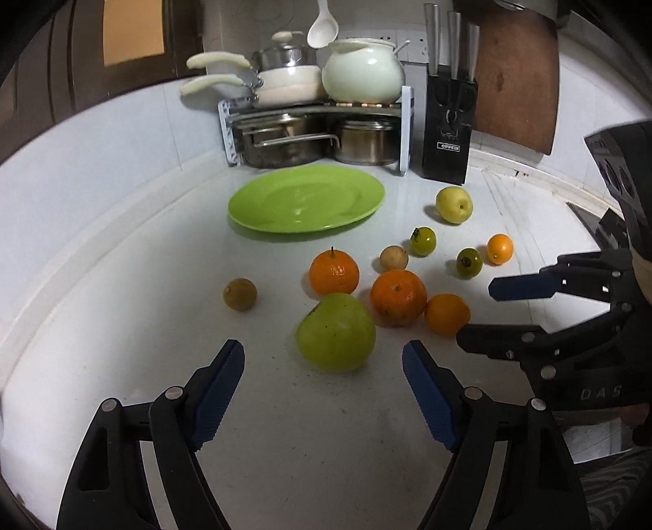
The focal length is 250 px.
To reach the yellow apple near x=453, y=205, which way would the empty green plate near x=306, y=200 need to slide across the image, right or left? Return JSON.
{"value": "right"}
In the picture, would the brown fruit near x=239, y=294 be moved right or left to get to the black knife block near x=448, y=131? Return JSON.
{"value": "right"}
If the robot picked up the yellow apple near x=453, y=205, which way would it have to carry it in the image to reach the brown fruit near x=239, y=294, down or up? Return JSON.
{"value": "down"}
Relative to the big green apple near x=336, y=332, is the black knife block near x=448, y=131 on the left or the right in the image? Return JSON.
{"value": "right"}
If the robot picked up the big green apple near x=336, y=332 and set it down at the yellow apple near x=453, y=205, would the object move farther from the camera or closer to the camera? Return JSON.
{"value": "farther"}
